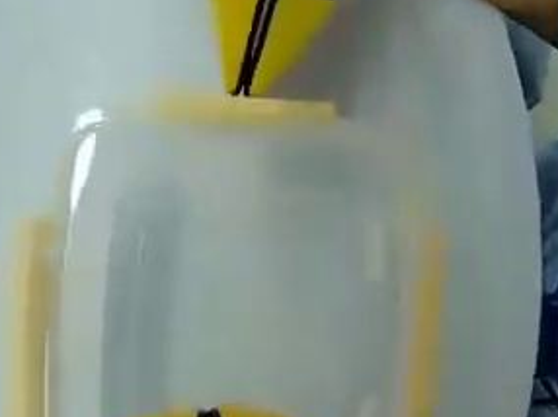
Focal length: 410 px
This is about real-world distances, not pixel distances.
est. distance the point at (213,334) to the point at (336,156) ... 11.4 centimeters
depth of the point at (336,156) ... 22.4 centimeters
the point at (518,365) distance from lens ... 22.2 centimeters
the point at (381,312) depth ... 21.2 centimeters
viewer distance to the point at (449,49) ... 25.4 centimeters
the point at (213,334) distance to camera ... 19.6 centimeters
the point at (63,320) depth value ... 18.4 centimeters
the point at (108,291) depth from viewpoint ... 19.1 centimeters
